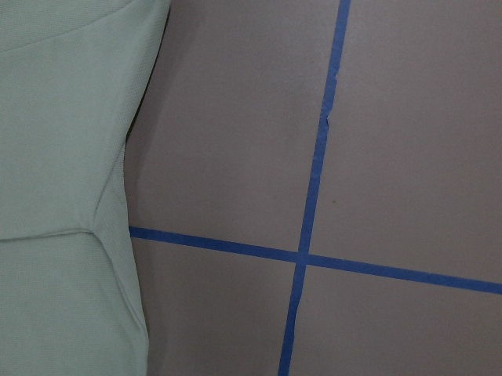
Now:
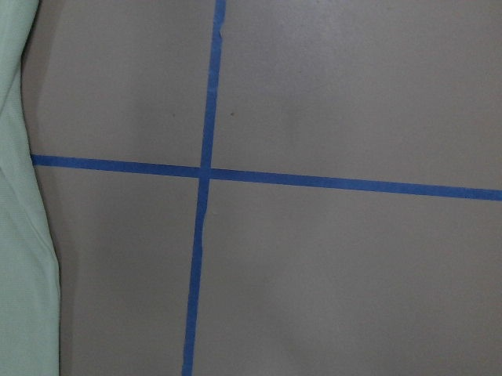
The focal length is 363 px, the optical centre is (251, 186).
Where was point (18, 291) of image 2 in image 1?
[104, 365]
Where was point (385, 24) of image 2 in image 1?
[491, 124]
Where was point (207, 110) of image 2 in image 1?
[309, 195]
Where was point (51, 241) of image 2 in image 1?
[142, 316]
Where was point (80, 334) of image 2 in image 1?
out of view
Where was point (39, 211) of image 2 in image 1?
[133, 285]
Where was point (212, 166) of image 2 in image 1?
[309, 252]
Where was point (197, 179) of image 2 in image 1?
[293, 264]
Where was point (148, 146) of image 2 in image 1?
[247, 226]
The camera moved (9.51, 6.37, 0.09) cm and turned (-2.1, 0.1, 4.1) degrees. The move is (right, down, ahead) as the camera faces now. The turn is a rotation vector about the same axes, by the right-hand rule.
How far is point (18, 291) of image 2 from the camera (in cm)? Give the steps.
Same point in image 1: (104, 365)
Lens distortion: small
Corrected for the turn = (104, 365) rotated by (2.1, -0.1, -4.1) degrees = (118, 359)
Shift in x = 118 − 18 = 100 px
Pixels from centre = 118 − 251 = -133 px
Depth = (focal length × move right − pixels from centre × move ahead) ÷ shift = (363 × 9.51 − (-133) × 0.09) ÷ 100 = (3452.13 − (-11.97)) ÷ 100 = 3464.1 ÷ 100 = 34.6 cm
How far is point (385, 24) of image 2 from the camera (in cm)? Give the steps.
Same point in image 1: (491, 124)
Lens distortion: small
Corrected for the turn = (491, 124) rotated by (2.1, -0.1, -4.1) degrees = (486, 93)
Shift in x = 486 − 385 = 101 px
Pixels from centre = 486 − 251 = 235 px
Depth = (focal length × move right − pixels from centre × move ahead) ÷ shift = (363 × 9.51 − 235 × 0.09) ÷ 101 = (3452.13 − 21.15) ÷ 101 = 3430.98 ÷ 101 = 34.0 cm
